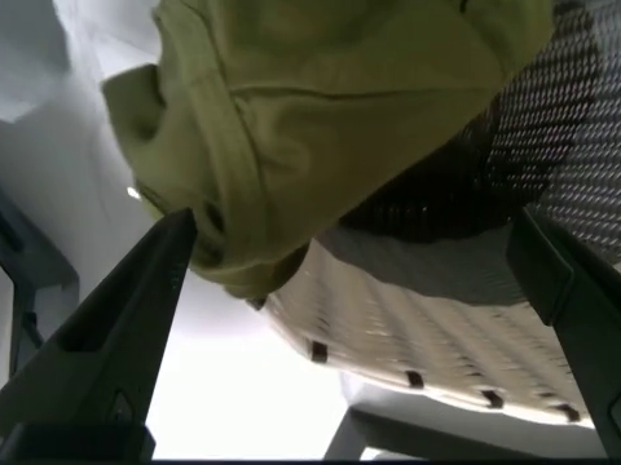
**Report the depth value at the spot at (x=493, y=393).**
about 200 mm

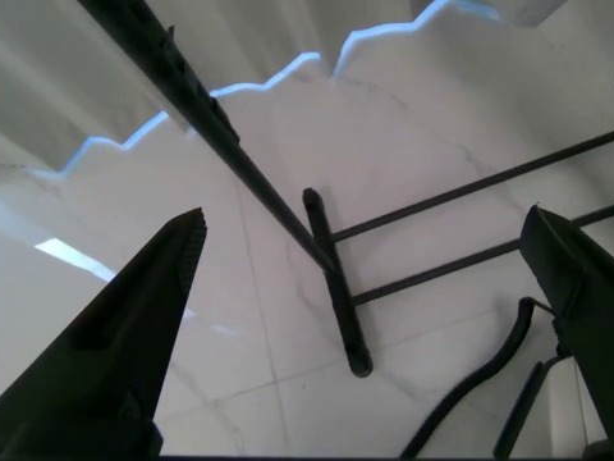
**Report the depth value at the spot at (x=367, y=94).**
about 1009 mm

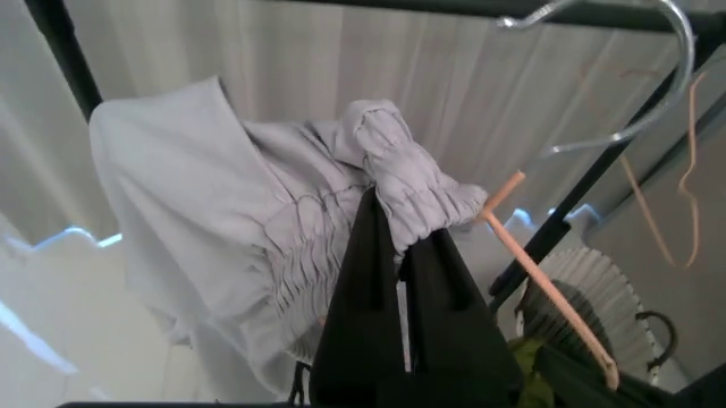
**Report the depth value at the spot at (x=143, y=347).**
about 1134 mm

